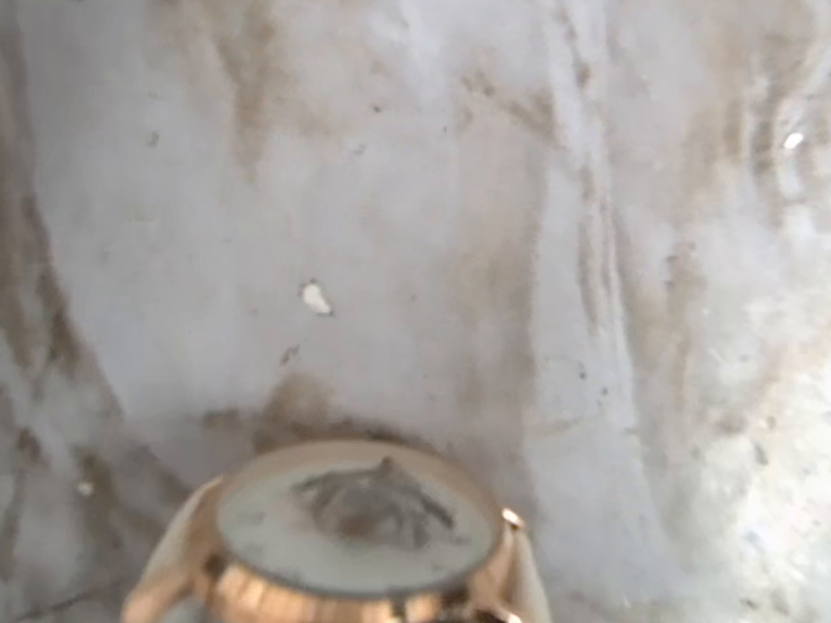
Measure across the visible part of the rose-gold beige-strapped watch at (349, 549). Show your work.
True size ≈ 4.3 cm
Edge pixels: (167, 530), (536, 570)
Apparent size = √((536 − 167)² + (570 − 530)²) = 371 px
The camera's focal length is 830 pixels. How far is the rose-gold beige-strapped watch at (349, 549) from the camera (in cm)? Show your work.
Depth = focal length × true size ÷ apparent size = 830 × 4.3 ÷ 371 = 9.6 cm
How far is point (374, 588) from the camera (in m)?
0.090
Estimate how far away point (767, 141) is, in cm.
9.7
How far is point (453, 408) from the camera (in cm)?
10.0
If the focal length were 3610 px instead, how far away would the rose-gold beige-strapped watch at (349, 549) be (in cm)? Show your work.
Depth = focal length × true size ÷ apparent size = 3610 × 4.3 ÷ 371 = 41.8 cm
